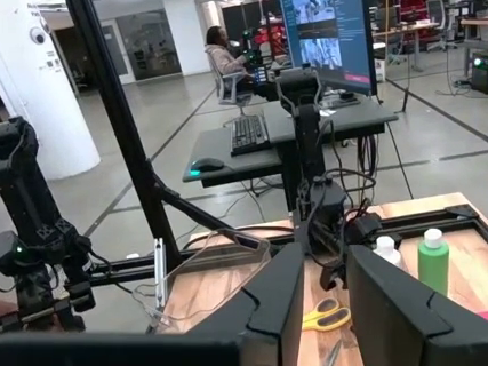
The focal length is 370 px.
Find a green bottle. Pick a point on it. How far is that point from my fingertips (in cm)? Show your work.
Where the fingertips would meet: at (329, 261), depth ~ 10.9 cm
Green bottle: at (432, 247), depth ~ 62.3 cm
Forward = object depth - fingertip depth = 62.3 - 10.9 = 51.4 cm
Right of the fingertips ~ 22.3 cm
Down from the fingertips ~ 6.5 cm
Straight-line distance = sqrt(forward**2 + right**2 + down**2) = sqrt(51.4**2 + 22.3**2 + 6.5**2) = 56.4 cm
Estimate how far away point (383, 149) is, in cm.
388.0
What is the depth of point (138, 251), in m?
2.72
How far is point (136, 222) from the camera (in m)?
3.14
